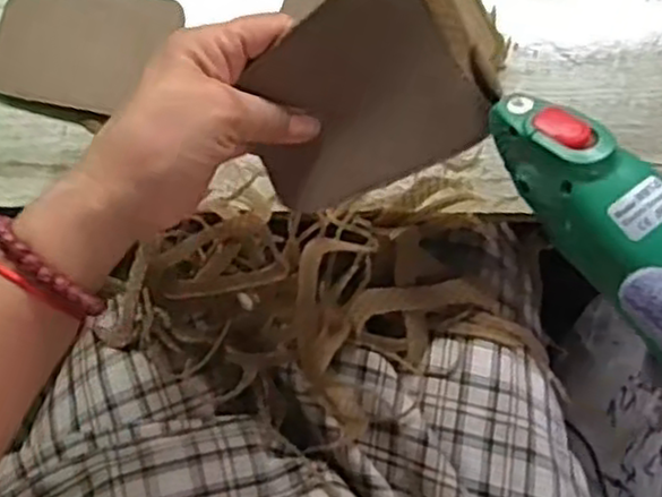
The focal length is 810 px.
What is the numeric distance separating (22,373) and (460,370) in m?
0.26

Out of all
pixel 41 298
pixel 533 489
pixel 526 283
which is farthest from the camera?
pixel 526 283

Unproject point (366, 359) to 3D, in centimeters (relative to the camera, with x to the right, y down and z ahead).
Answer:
(1.9, 6.5, 49.1)

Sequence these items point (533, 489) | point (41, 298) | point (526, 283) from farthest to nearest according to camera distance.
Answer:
point (526, 283)
point (533, 489)
point (41, 298)

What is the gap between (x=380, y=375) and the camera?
0.49m

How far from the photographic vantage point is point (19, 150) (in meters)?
0.47

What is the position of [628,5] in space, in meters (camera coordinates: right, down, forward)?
(0.185, -0.153, 0.518)

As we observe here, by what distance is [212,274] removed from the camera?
443mm

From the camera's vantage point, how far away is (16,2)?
48.4 cm

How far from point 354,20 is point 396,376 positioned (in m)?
0.22

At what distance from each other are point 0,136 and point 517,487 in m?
0.36

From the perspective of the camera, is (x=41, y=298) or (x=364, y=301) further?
(x=364, y=301)

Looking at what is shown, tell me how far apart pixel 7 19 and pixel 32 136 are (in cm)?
7.8

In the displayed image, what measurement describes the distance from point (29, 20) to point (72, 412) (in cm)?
23.9

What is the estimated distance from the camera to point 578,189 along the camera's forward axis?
0.31m

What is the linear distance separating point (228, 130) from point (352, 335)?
183mm

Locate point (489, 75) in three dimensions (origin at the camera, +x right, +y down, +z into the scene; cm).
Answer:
(6.4, -7.1, 33.6)

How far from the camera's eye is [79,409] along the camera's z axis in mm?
464

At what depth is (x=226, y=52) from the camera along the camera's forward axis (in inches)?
13.78

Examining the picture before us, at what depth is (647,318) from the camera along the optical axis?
11.51 inches

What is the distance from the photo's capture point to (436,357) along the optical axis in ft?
1.65
